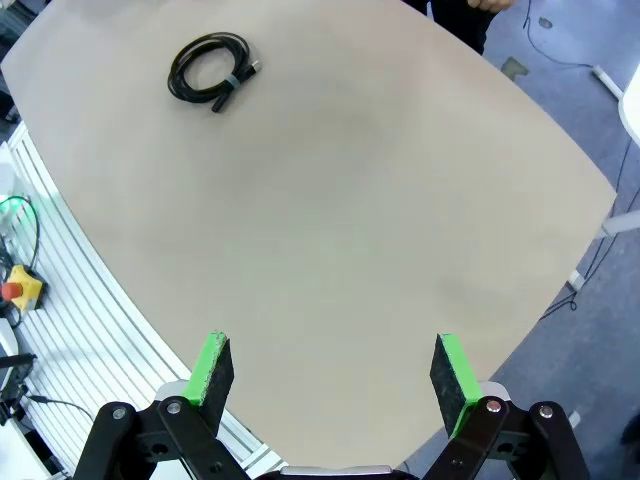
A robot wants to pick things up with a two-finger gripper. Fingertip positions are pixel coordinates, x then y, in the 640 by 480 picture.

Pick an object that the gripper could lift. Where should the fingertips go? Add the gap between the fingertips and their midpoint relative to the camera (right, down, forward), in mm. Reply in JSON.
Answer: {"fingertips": [[227, 60], [254, 43]], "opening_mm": 47, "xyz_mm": [-120, -293, 476]}

